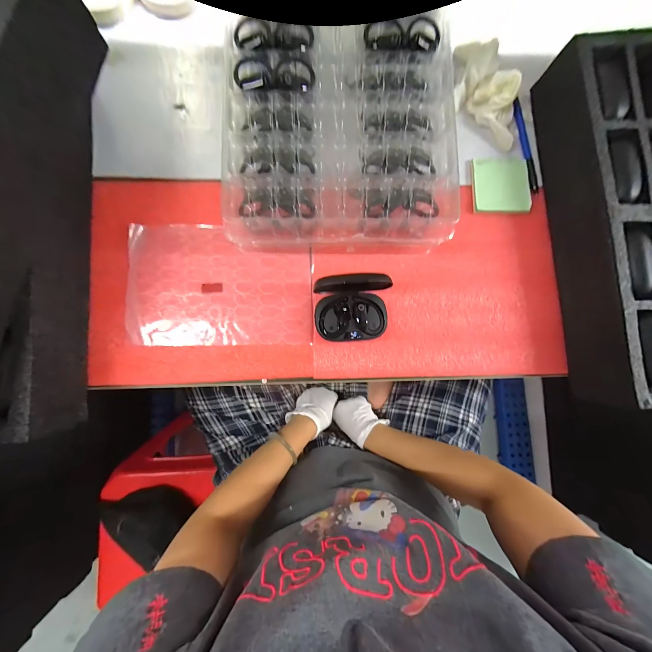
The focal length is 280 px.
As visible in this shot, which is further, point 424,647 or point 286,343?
point 286,343

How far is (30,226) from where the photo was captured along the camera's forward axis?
268 mm

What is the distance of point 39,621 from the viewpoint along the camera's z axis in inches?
23.62

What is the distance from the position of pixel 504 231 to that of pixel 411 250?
0.139 metres

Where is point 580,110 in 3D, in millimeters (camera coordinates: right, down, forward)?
(309, -262, 342)

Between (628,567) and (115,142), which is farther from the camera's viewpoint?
(115,142)

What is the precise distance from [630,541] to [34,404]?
51.80 inches

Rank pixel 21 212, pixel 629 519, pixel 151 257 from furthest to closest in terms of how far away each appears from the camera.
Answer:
pixel 629 519
pixel 151 257
pixel 21 212

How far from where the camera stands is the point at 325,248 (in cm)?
37.1

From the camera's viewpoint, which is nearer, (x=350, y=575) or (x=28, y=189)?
(x=350, y=575)

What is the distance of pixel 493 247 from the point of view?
38.8 centimetres

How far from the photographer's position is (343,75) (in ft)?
1.054

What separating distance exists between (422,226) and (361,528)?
34.4 cm

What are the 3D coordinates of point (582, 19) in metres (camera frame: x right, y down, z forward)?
(0.454, -0.543, 0.498)

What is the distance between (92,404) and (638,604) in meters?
0.932

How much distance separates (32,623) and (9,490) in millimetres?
330

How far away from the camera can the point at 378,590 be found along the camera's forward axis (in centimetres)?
22.3

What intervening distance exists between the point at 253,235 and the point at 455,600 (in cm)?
37.8

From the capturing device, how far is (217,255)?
366mm

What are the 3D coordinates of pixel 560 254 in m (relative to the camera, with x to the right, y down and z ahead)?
(0.317, -0.097, 0.381)

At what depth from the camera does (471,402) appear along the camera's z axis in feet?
1.736

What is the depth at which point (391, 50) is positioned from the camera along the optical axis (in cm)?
32.2

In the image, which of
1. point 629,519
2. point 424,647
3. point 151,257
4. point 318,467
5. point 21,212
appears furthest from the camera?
point 629,519
